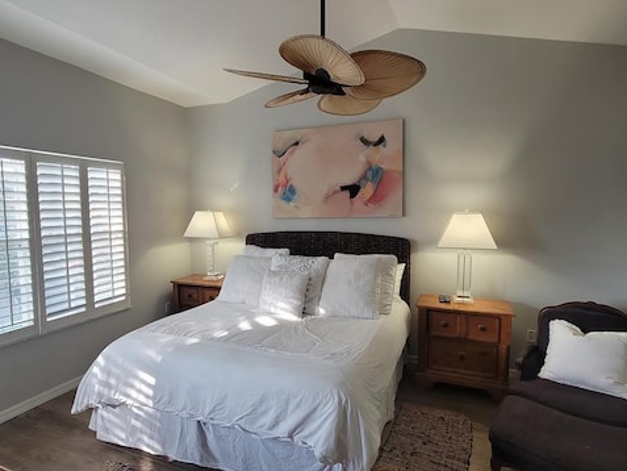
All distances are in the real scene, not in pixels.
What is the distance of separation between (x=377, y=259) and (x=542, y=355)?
133cm

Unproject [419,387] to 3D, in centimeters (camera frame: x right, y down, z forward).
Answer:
(90, 129, 309)

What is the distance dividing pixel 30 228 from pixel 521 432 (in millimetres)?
3489

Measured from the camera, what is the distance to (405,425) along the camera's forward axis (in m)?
2.56

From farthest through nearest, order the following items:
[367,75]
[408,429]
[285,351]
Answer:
1. [408,429]
2. [285,351]
3. [367,75]

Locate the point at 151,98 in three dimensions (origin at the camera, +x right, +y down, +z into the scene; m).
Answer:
(-1.73, -1.47, 3.89)

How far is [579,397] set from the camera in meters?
2.07

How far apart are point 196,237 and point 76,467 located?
93.8 inches

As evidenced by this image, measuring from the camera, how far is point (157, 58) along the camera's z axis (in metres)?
3.11

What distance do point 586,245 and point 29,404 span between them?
15.0 feet

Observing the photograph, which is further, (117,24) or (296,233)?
(296,233)

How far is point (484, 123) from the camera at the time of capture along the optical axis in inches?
125

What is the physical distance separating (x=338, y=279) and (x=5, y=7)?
285 centimetres

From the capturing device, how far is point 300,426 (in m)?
1.78

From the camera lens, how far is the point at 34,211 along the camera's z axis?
2791 millimetres

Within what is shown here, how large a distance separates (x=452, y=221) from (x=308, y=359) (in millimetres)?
1751

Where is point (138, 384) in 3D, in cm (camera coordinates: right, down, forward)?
(-102, 87, 213)

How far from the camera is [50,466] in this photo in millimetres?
2194

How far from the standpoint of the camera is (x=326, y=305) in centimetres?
295

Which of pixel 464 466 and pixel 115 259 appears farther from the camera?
pixel 115 259

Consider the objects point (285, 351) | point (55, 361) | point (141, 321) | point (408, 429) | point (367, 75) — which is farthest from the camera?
point (141, 321)

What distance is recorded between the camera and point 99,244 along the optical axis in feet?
11.0
